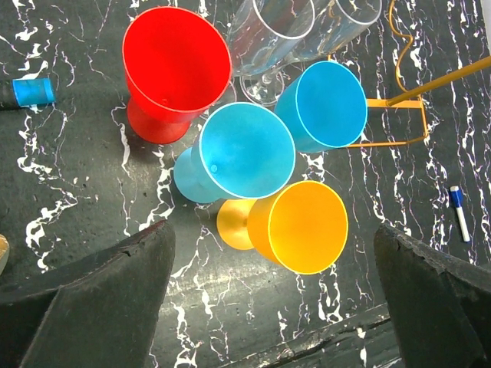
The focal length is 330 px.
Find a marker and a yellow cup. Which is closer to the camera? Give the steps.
Marker: pixel (3, 95), depth ≈ 32.7 cm
Yellow cup: pixel (290, 224), depth ≈ 36.1 cm
Depths: 32.7 < 36.1
Answer: marker
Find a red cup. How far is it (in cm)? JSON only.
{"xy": [175, 49], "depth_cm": 29.8}
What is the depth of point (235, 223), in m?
0.43
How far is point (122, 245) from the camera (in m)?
0.11
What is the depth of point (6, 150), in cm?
33.7
